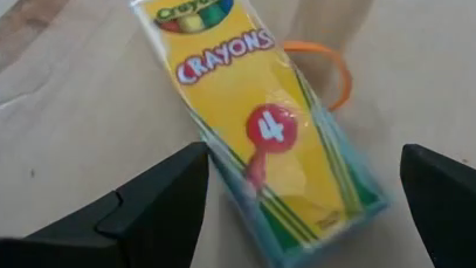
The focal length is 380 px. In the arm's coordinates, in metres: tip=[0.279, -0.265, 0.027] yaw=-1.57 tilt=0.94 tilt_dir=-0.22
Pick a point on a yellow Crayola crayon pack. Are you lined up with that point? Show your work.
Yellow Crayola crayon pack: pixel (305, 191)
Spot straight below the gripper: (303, 162)
Gap right in the picture ≈ 0.000 m
Gap up in the picture ≈ -0.009 m
Picture right, in the arm's axes = (cos(yaw), sin(yaw)) = (cos(-1.57), sin(-1.57)) = (0.001, -1.000)
Picture up, in the arm's axes = (-sin(yaw), cos(yaw)) = (1.000, 0.001)
Move = gap right × picture right + gap up × picture up = 0.000 × (0.001, -1.000) + (-0.009) × (1.000, 0.001) = (-0.009, 0.000) m
Target = tip + move = (0.279, -0.265) + (-0.009, 0.000) = (0.270, -0.265) m
Length of the move = √((-0.009)² + 0.000²) = 0.009 m
Lined up (within 0.02 m)? 0.009 < 0.02, so yes
